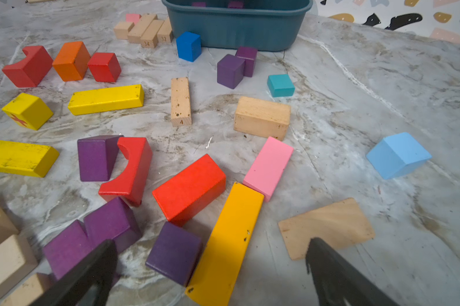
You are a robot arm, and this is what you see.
<question>Splitting the picture with one vertical line so the light blue cube at (398, 155) and the purple cube at (175, 253) land on different sides, which side gets the purple cube at (175, 253): right or left?</question>
<answer>left</answer>
<question>If a vertical line swept across the image from right to left, which would it hit last: the purple cube at (175, 253) or the light blue cube at (398, 155)?</question>
<answer>the purple cube</answer>
